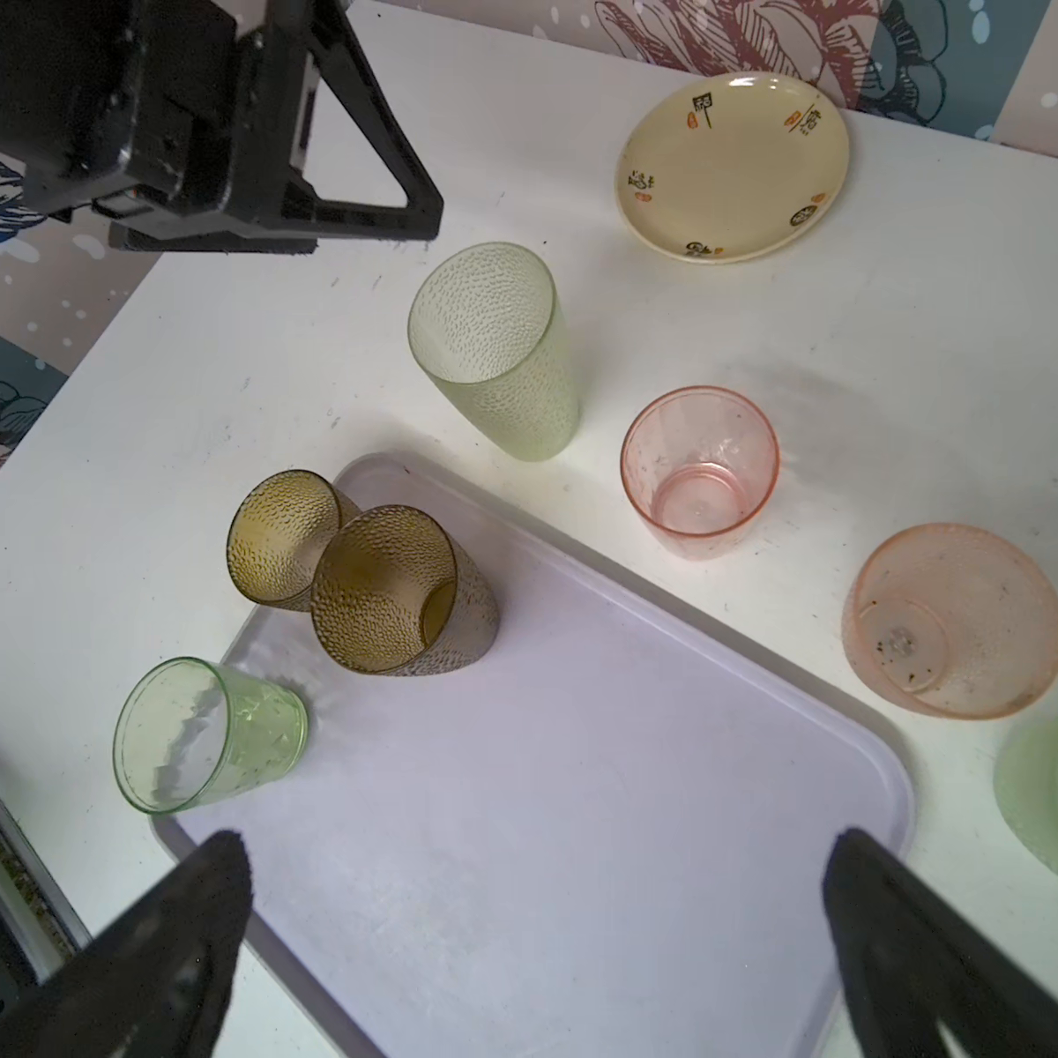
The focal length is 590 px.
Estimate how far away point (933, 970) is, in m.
0.071
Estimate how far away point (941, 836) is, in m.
0.280
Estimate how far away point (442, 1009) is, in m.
0.310
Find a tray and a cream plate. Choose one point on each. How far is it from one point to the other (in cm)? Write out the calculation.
Tray: pixel (545, 831), depth: about 32.3 cm
Cream plate: pixel (733, 163), depth: about 42.0 cm
Gap in the image plane: about 41.6 cm
Depth gap = 42.0 - 32.3 = 9.7 cm
Total distance = sqrt(gap in the image plane^2 + depth gap^2) = sqrt(41.6^2 + 9.7^2) = 42.7 cm
